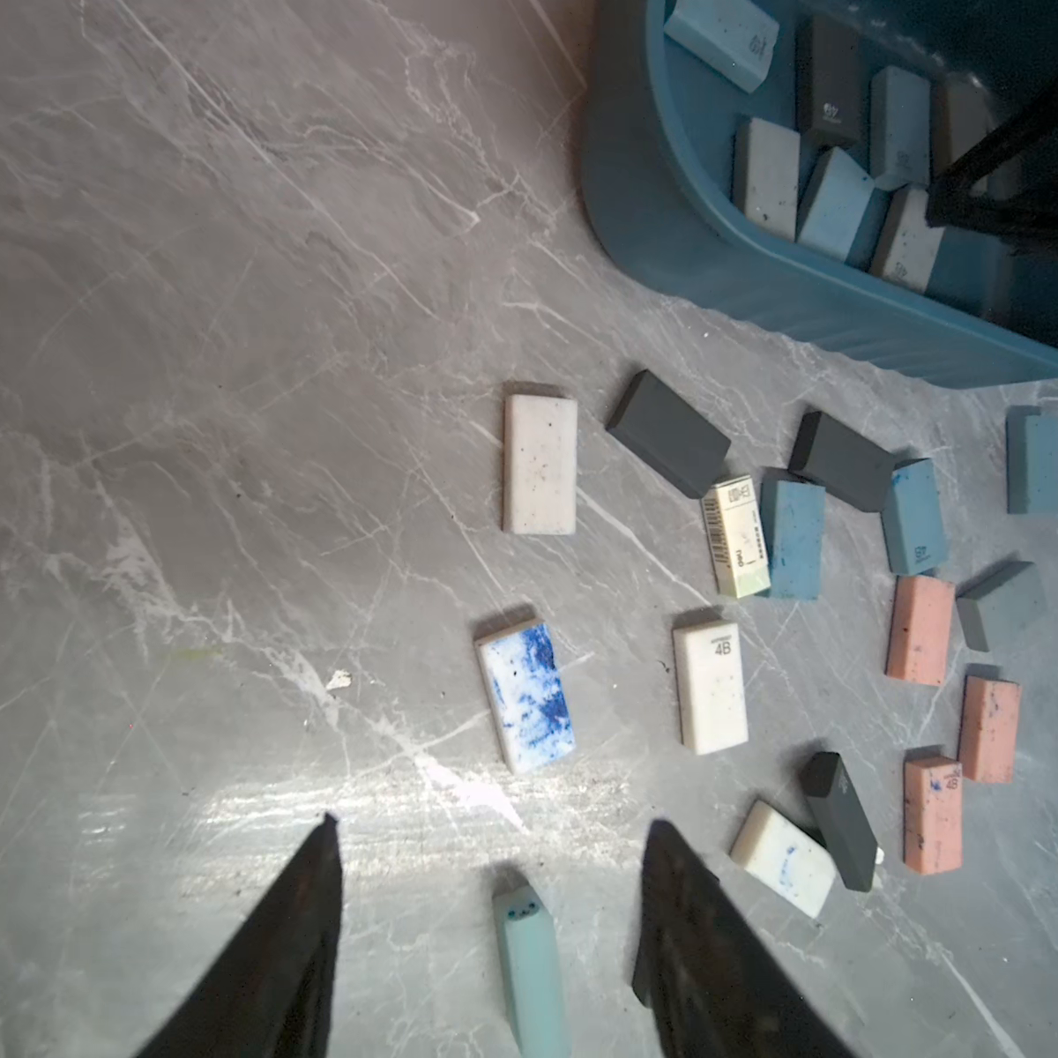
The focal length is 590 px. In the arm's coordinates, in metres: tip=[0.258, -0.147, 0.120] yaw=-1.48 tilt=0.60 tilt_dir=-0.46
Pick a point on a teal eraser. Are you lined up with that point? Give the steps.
Teal eraser: pixel (530, 971)
Spot straight below the gripper: (388, 693)
Offset right in the image ≈ 0.045 m
Offset up in the image ≈ -0.086 m
Image right, in the arm's axes = (cos(yaw), sin(yaw)) = (cos(-1.48), sin(-1.48)) = (0.091, -0.996)
Image up, in the arm's axes = (-sin(yaw), cos(yaw)) = (0.996, 0.091)
Move = offset right × image right + offset up × image up = 0.045 × (0.091, -0.996) + (-0.086) × (0.996, 0.091) = (-0.082, -0.053) m
Goal = tip + move = (0.258, -0.147) + (-0.082, -0.053) = (0.176, -0.200) m
Length of the move = √((-0.082)² + (-0.053)²) = 0.098 m
Lined up (within 0.02 m)? 0.098 ≥ 0.02, so no
